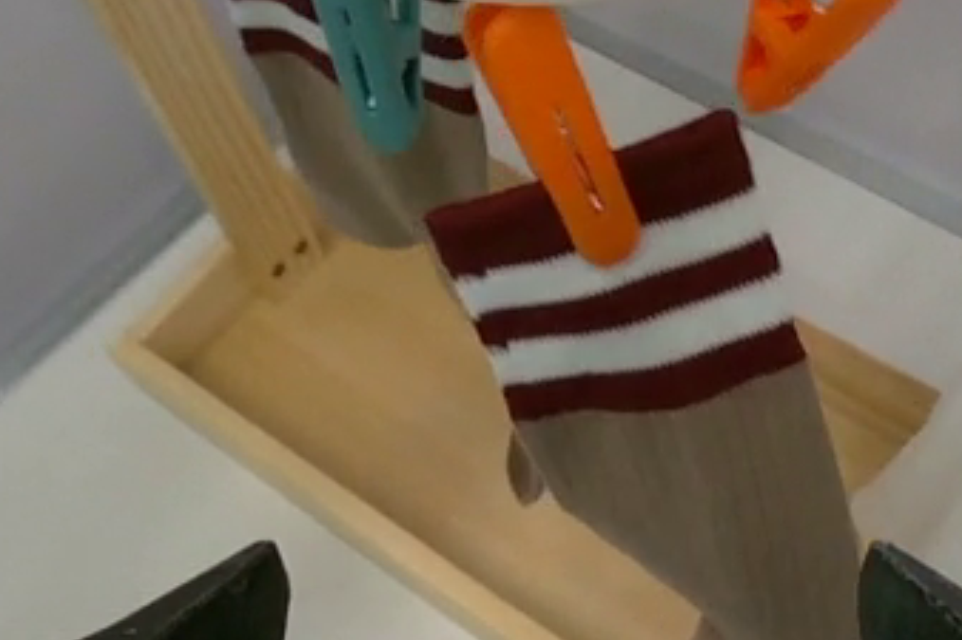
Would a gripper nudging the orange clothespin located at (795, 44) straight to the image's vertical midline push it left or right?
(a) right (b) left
(b) left
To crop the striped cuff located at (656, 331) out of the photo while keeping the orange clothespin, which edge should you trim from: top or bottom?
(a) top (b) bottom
(b) bottom
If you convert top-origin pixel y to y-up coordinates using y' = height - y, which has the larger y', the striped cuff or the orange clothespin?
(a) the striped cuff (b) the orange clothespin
(b) the orange clothespin
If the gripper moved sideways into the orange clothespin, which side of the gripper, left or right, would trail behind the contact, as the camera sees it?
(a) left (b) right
(a) left
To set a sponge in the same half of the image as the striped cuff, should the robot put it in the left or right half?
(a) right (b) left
(a) right
